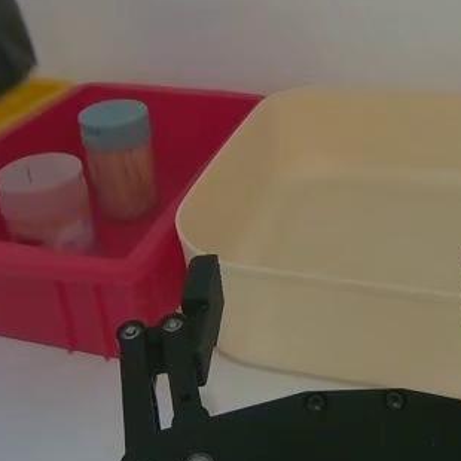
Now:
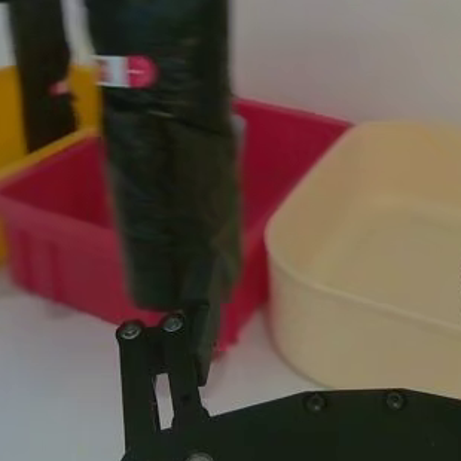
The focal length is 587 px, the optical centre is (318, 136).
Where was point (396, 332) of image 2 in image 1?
[325, 302]
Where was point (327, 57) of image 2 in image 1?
[232, 31]
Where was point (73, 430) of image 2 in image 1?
out of view
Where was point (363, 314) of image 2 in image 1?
[288, 289]
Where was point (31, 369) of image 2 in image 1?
out of view
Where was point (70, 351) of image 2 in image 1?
out of view
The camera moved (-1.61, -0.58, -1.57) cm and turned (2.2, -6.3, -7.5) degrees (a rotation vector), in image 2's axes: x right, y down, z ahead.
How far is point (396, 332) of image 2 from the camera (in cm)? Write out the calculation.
Same point in image 1: (325, 302)
Lens distortion: small
With the camera's turn undone = (325, 302) rotated by (-2.2, 6.3, 7.5) degrees = (366, 331)
Disparity in x = 366 - 396 = -30 px
Pixels from centre = 366 - 318 = 48 px
Depth = (focal length * move right - pixels from centre * move ahead) / disparity = (587 * (-1.61) - 48 * (-1.57)) / (-30) = (-945.07 - (-75.36)) / (-30) = -869.71 / (-30) = 29.0 cm
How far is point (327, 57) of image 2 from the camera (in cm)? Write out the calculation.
Same point in image 1: (232, 31)
Lens distortion: small
With the camera's turn undone = (232, 31) rotated by (-2.2, 6.3, 7.5) degrees = (310, 49)
Disparity in x = 310 - 327 = -17 px
Pixels from centre = 310 - 318 = -8 px
Depth = (focal length * move right - pixels from centre * move ahead) / disparity = (587 * (-1.61) - (-8) * (-1.57)) / (-17) = (-945.07 - 12.56) / (-17) = -957.63 / (-17) = 56.3 cm
